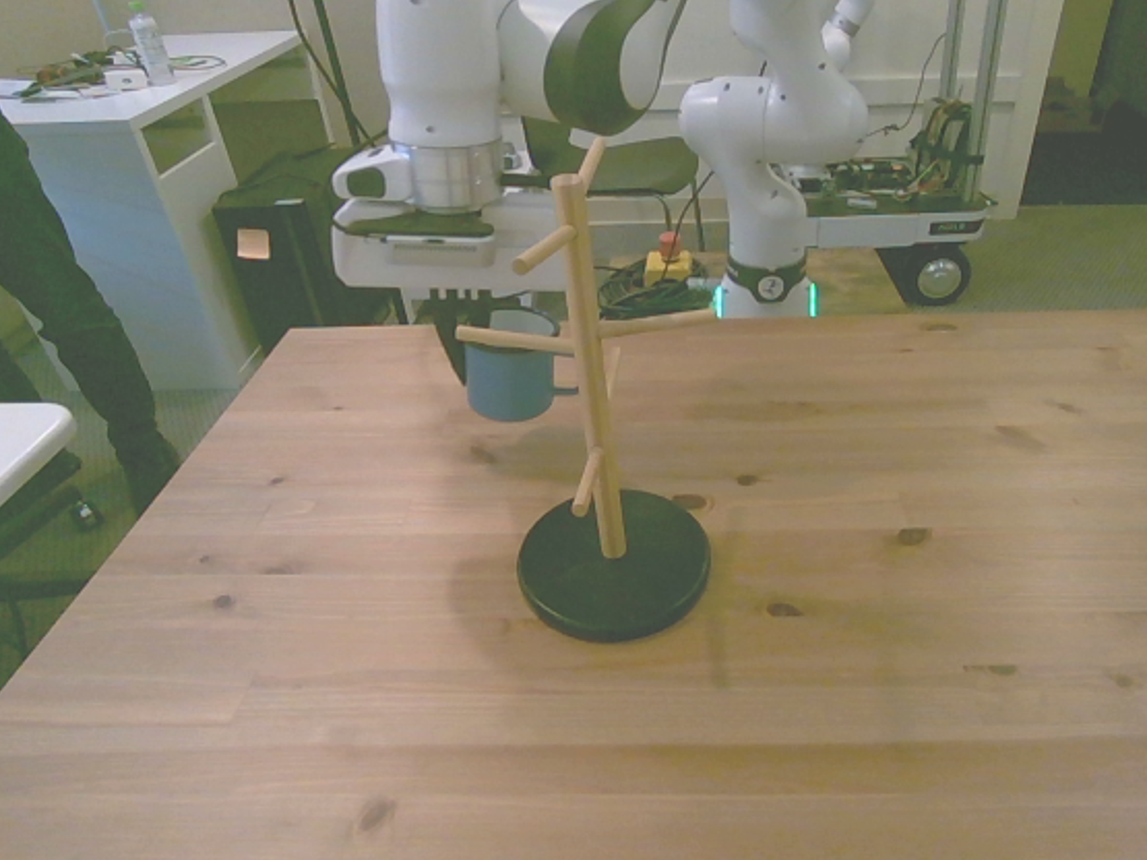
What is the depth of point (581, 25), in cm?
58.1
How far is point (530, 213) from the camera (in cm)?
64.6
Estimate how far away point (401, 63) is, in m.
0.57
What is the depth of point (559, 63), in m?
0.59
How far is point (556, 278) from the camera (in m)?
0.67
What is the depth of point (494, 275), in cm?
67.2
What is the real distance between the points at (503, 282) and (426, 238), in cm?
7.1
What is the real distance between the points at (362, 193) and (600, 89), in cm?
20.1
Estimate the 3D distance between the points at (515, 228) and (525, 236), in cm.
1.1
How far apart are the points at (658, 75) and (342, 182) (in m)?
0.26
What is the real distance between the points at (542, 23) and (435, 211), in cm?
16.4
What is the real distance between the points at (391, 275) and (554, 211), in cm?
15.0
